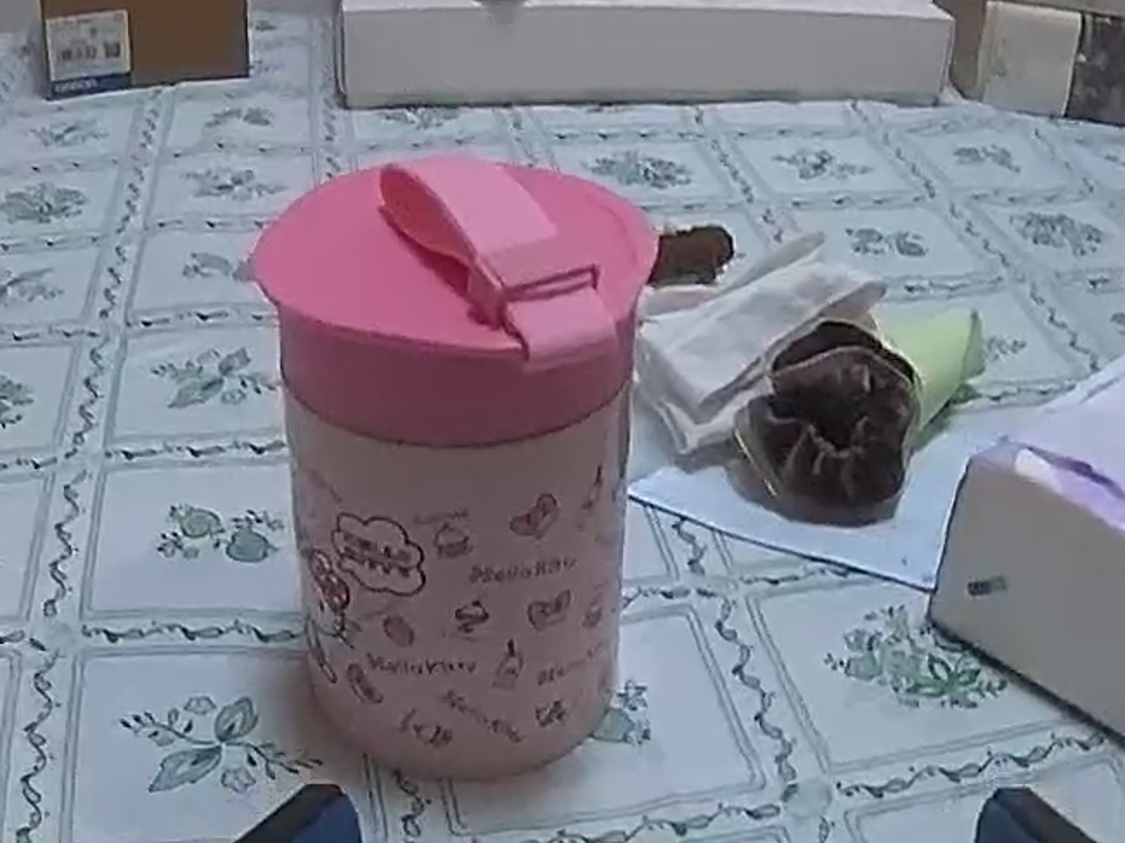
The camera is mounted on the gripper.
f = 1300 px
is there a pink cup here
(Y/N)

Y

